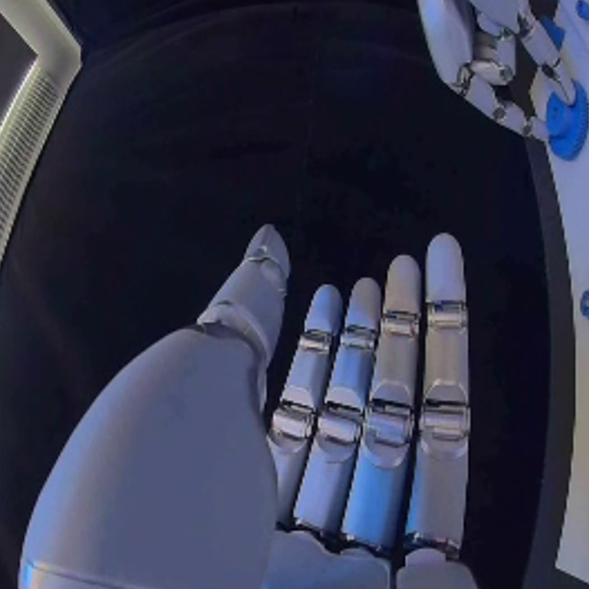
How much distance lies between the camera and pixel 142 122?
2.408 ft

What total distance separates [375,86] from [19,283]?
3.621 feet

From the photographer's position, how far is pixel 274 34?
67.9 cm

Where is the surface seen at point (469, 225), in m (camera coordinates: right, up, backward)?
(0.260, 0.087, -0.425)

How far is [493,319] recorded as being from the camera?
0.394m

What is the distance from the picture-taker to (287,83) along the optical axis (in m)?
0.608

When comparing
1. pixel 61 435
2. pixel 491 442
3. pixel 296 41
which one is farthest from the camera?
pixel 296 41

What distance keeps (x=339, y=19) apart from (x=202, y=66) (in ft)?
1.177

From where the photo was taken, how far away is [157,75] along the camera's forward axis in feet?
2.594

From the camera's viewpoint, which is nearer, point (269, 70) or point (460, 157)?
point (460, 157)

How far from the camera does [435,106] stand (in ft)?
1.660

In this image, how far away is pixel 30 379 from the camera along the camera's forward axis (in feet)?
1.919

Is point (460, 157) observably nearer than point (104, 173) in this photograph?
Yes

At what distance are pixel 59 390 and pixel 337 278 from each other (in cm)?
62.6

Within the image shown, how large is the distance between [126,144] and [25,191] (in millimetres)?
685

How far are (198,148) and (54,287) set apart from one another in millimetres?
489

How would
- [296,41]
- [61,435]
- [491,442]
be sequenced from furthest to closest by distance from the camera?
1. [296,41]
2. [61,435]
3. [491,442]

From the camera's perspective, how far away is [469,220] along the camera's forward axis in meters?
0.427

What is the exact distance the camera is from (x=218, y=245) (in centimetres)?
53.1

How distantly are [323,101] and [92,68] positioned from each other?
1143 millimetres

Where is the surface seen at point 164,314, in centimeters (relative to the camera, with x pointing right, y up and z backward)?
(-23.3, -2.6, -52.0)

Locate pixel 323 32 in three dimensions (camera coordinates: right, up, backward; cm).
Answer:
(8.9, 48.6, -63.5)

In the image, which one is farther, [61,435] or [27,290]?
[27,290]
